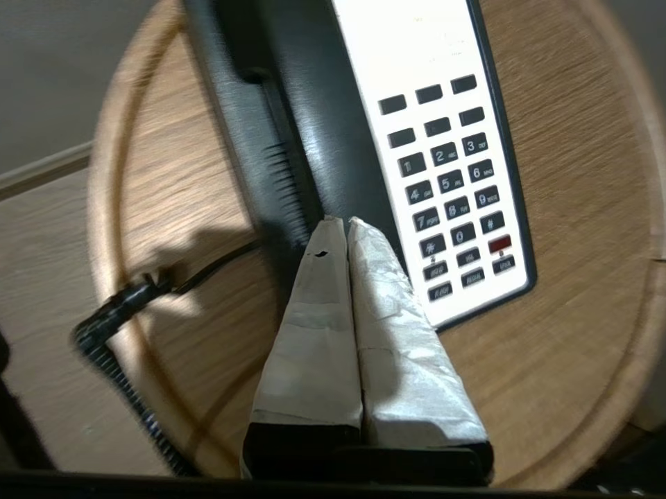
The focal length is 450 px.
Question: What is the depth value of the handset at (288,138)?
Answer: 21.9 cm.

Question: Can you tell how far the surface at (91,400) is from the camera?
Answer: 76.0 cm.

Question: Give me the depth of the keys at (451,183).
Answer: 25.1 cm.

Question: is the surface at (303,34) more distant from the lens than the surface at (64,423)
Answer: No.

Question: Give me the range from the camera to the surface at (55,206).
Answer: 76.2 cm.

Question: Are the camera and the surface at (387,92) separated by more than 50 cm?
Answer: No.

